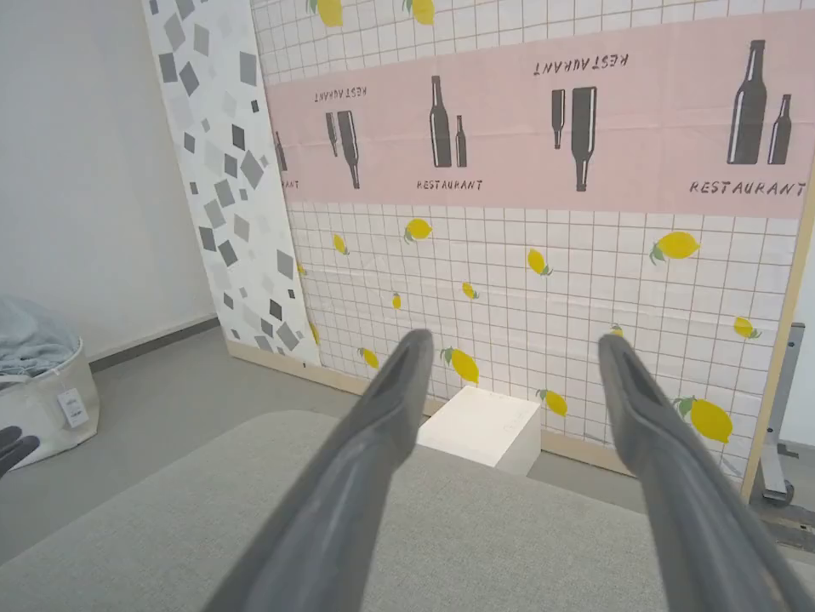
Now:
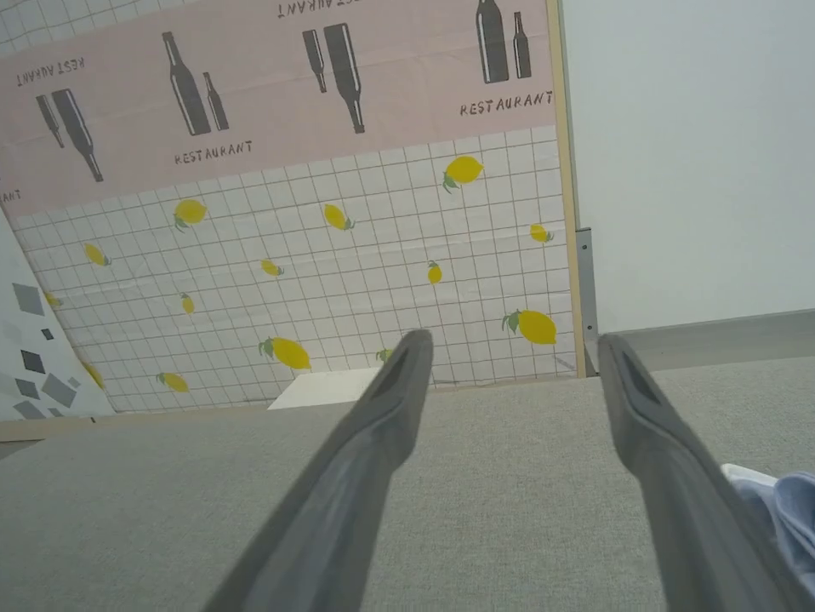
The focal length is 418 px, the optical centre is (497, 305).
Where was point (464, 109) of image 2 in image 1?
[695, 186]
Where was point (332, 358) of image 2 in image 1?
[497, 381]
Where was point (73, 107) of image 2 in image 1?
[350, 126]
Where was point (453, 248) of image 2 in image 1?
[641, 318]
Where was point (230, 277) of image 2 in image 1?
[433, 289]
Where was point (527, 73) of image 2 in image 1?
[780, 160]
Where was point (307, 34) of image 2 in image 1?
[556, 93]
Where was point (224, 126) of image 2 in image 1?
[463, 164]
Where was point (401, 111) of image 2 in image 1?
[627, 178]
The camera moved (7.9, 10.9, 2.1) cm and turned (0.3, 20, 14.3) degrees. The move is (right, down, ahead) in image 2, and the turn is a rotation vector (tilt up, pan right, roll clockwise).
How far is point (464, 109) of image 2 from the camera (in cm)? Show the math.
In image 1: (695, 186)
Lens distortion: small
Without the rotation = (695, 186) rotated by (-0.3, -20, -14.3) degrees = (506, 174)
Shift in y = 174 - 109 = 65 px
Pixels from centre = 174 - 305 = -131 px
Depth = (focal length · move down - pixels from centre · move ahead) / shift = (418 · 10.9 - (-131) · 2.1) / 65 = (4556.2 - (-275.1)) / 65 = 4831.3 / 65 = 74.3 cm
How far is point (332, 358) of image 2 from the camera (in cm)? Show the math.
In image 1: (497, 381)
Lens distortion: small
Without the rotation = (497, 381) rotated by (-0.3, -20, -14.3) degrees = (367, 404)
Shift in y = 404 - 358 = 46 px
Pixels from centre = 404 - 305 = 99 px
Depth = (focal length · move down - pixels from centre · move ahead) / shift = (418 · 10.9 - 99 · 2.1) / 46 = (4556.2 - 207.9) / 46 = 4348.3 / 46 = 94.5 cm
